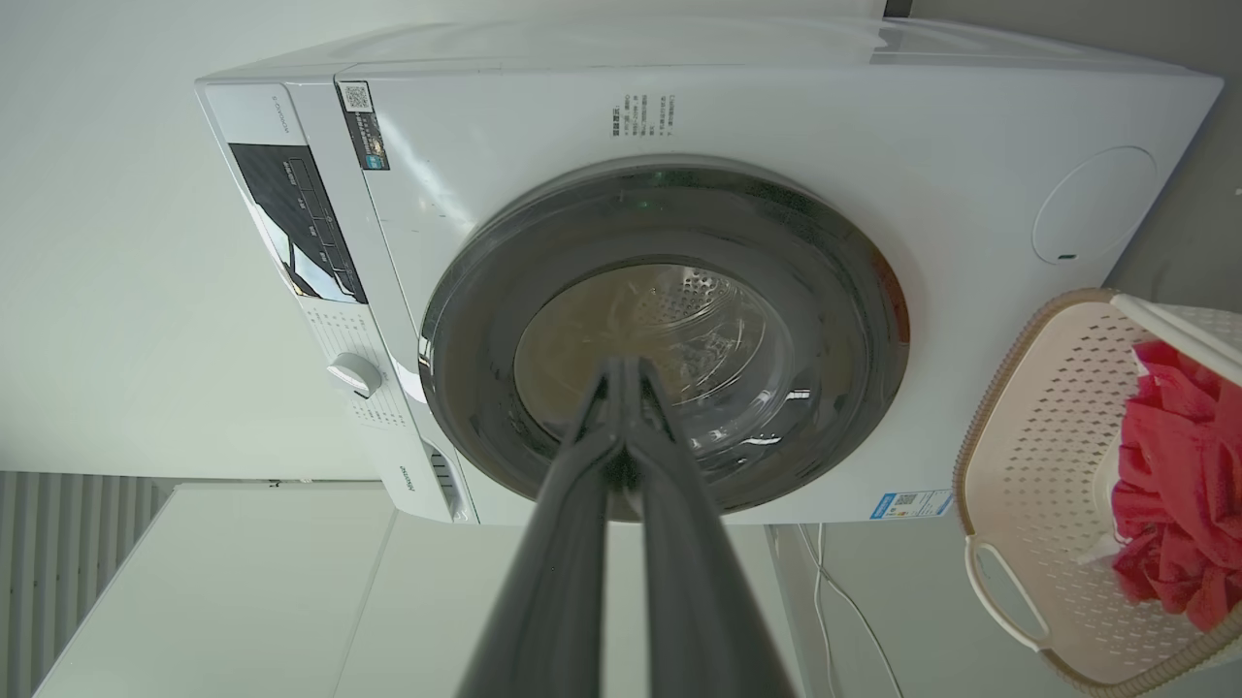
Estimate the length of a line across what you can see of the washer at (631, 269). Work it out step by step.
True span ≈ 80.0 cm
Edges: (278, 269), (1109, 269)
Apparent span = 1109 - 278 = 831 px
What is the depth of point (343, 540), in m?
1.354
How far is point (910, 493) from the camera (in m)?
0.683
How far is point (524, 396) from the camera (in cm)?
55.5
